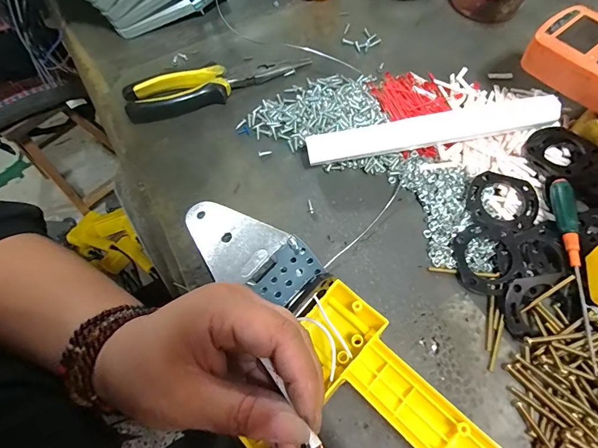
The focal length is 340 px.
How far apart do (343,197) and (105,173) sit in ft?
4.011

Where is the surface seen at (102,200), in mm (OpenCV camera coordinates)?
(-638, -76, 1193)

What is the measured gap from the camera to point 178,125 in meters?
0.366

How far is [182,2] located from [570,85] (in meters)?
0.423

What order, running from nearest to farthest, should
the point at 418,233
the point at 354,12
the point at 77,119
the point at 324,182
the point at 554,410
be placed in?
the point at 554,410 → the point at 418,233 → the point at 324,182 → the point at 354,12 → the point at 77,119

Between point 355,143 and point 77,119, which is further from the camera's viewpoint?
point 77,119

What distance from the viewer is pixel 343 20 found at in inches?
16.59

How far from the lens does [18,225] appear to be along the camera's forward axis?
0.290m

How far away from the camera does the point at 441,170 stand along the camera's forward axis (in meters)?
0.307

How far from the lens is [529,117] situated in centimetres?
29.0

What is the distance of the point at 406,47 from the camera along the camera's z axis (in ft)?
1.293

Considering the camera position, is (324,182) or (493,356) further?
(324,182)

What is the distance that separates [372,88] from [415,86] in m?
0.044

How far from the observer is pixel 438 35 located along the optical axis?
1.310ft

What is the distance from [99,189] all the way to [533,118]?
119.4 centimetres

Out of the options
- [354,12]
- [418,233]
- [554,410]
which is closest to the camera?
[554,410]

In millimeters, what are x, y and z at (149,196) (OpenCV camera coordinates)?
(-135, -26, 330)

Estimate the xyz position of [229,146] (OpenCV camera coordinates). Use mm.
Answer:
(-67, -76, 346)

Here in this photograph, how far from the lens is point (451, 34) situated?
15.75 inches

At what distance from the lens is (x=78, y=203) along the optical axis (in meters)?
1.145

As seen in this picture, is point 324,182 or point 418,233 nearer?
point 418,233

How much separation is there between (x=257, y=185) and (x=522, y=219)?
0.768 ft

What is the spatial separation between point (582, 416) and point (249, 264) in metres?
0.248
